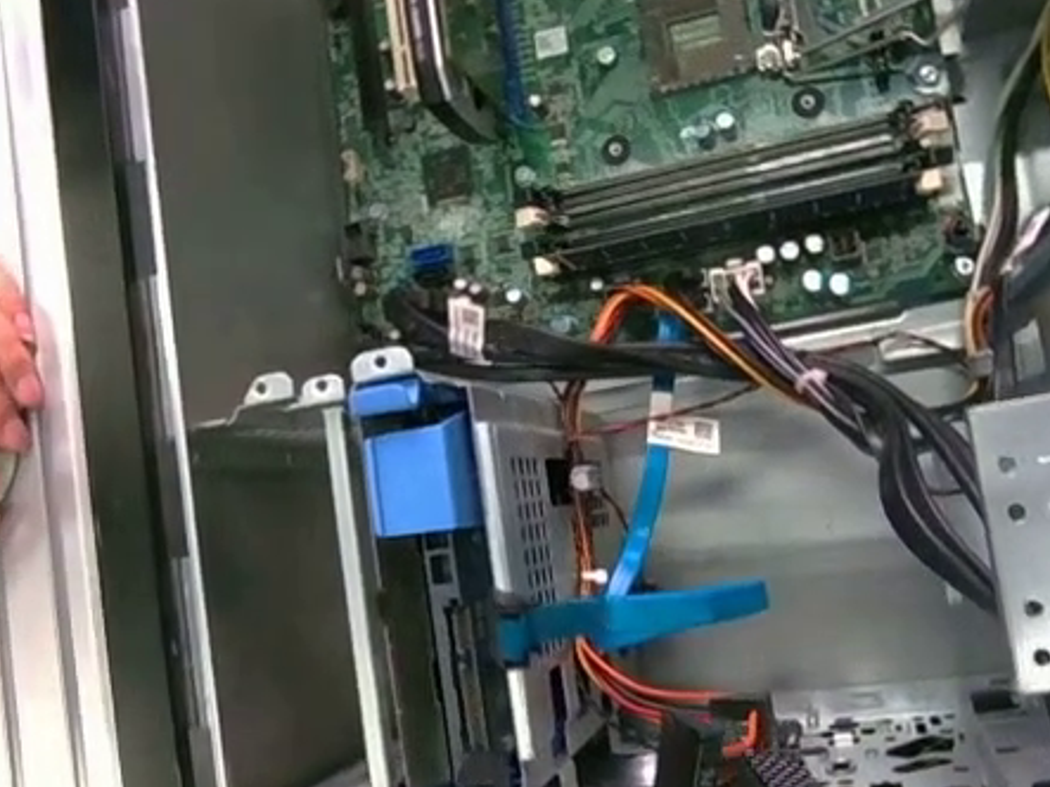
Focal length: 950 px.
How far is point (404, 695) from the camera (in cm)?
24.3
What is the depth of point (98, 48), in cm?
25.3
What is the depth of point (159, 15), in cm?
27.4
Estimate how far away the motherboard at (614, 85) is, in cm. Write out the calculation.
Real size ≈ 25.3 cm
Endpoints: (337, 96), (956, 73)
Apparent size = √((956 - 337)² + (96 - 73)²) = 619 px
Depth = focal length · real size / apparent size = 950 · 25.3 / 619 = 38.8 cm
